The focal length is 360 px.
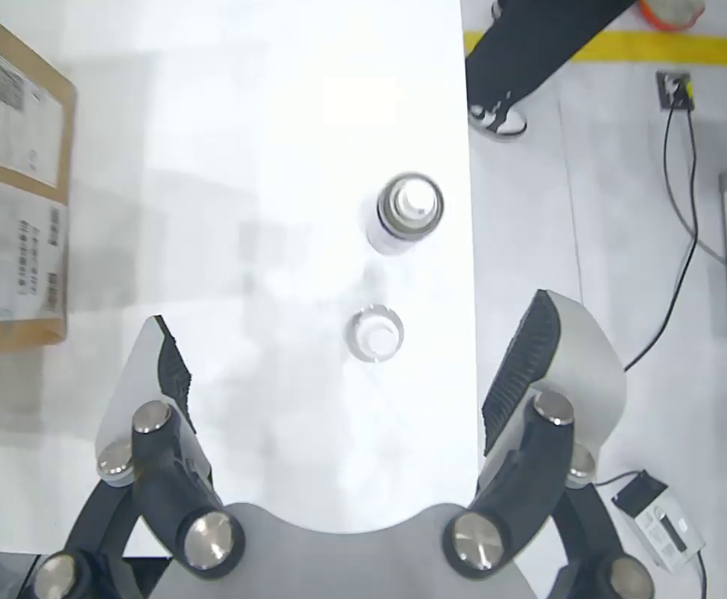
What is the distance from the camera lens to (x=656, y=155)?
99.6 centimetres

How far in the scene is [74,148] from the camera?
0.304 m

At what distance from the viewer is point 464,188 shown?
32.9cm

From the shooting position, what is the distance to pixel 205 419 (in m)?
0.326

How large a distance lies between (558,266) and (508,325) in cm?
22.0

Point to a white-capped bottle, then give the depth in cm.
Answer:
(407, 213), 22.6 cm

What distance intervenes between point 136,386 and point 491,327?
0.957 m

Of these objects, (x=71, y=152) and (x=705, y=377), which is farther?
(x=705, y=377)

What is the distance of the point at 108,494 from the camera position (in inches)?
3.11

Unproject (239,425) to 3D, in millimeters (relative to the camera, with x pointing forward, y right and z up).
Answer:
(328, -111, -115)

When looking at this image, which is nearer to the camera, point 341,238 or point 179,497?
point 179,497

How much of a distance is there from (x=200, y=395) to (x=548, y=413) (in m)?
0.317

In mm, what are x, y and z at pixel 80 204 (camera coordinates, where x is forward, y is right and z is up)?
(308, -253, 83)

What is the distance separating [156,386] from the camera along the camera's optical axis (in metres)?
0.090

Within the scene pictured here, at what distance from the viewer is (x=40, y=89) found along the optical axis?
25.3 centimetres

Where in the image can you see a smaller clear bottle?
[374,334]

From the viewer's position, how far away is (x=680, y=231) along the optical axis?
0.996 metres

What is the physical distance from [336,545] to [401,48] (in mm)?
381

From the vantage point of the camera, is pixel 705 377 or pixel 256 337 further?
pixel 705 377
